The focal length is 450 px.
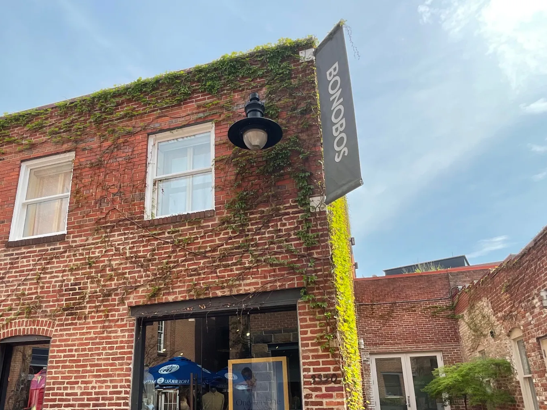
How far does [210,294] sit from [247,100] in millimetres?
2922

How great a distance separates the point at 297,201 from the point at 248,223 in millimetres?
726

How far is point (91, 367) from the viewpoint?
5.99m

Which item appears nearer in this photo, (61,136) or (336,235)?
(336,235)

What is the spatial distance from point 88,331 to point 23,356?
137 cm

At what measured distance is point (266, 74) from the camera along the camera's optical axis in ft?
22.1

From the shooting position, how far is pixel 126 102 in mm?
7403

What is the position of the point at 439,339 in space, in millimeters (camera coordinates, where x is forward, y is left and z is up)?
(13873, -5043, -4099)

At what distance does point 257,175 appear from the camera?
6215 millimetres

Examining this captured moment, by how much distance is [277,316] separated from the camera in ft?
18.7

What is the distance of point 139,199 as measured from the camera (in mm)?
6663

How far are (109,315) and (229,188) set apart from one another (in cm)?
246

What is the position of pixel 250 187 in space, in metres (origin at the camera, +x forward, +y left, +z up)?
(6.18, 0.33, 0.24)

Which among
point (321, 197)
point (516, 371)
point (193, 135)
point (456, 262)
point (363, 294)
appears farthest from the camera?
point (456, 262)

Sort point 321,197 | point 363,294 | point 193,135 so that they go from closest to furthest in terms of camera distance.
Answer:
point 321,197, point 193,135, point 363,294

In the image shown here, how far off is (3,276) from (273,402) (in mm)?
4681

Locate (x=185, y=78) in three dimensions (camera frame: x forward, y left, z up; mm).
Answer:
(7172, 1433, 2047)

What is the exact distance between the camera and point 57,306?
6450 millimetres

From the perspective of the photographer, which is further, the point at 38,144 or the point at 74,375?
the point at 38,144

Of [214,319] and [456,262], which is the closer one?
[214,319]

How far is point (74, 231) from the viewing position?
6.81 meters

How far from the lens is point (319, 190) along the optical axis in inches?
231

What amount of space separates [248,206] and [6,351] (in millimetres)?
4346
